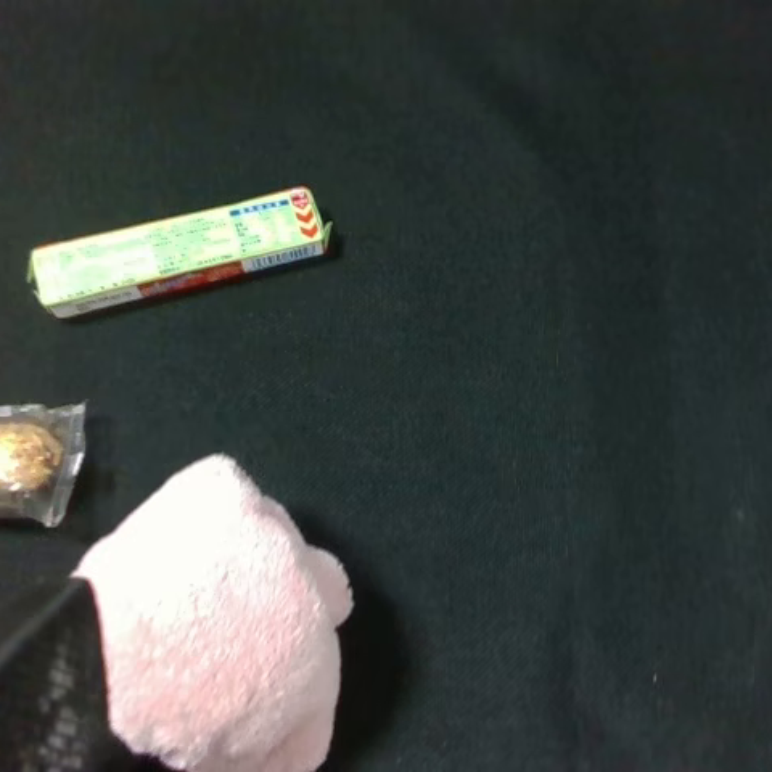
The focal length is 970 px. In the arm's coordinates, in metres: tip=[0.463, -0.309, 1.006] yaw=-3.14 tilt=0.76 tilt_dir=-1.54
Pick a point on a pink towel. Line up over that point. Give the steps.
Pink towel: pixel (222, 610)
Going straight down, the gripper lands at: (471, 726)
Offset right in the image ≈ -0.083 m
Offset up in the image ≈ 0.034 m
Image right, in the arm's axes = (cos(yaw), sin(yaw)) = (cos(-3.14), sin(-3.14)) = (-1.000, -0.002)
Image up, in the arm's axes = (-sin(yaw), cos(yaw)) = (0.002, -1.000)
Move = offset right * image right + offset up * image up = -0.083 * (-1.000, -0.002) + 0.034 * (0.002, -1.000) = (0.083, -0.034) m
Goal = tip + move = (0.463, -0.309) + (0.083, -0.034) = (0.546, -0.343) m
Length of the move = sqrt(0.083^2 + (-0.034)^2) = 0.090 m
Already lined up (within 0.02 m)? 0.090 >= 0.02, so no
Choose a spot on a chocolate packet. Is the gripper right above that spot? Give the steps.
Chocolate packet: pixel (4, 462)
Going straight down, the gripper lands at: (471, 726)
Offset right in the image ≈ -0.186 m
Offset up in the image ≈ 0.100 m
Image right, in the arm's axes = (cos(yaw), sin(yaw)) = (cos(-3.14), sin(-3.14)) = (-1.000, -0.002)
Image up, in the arm's axes = (-sin(yaw), cos(yaw)) = (0.002, -1.000)
Move = offset right * image right + offset up * image up = -0.186 * (-1.000, -0.002) + 0.100 * (0.002, -1.000) = (0.186, -0.100) m
Goal = tip + move = (0.463, -0.309) + (0.186, -0.100) = (0.649, -0.409) m
Length of the move = sqrt(0.186^2 + (-0.100)^2) = 0.211 m
Lined up (within 0.02 m)? 0.211 >= 0.02, so no
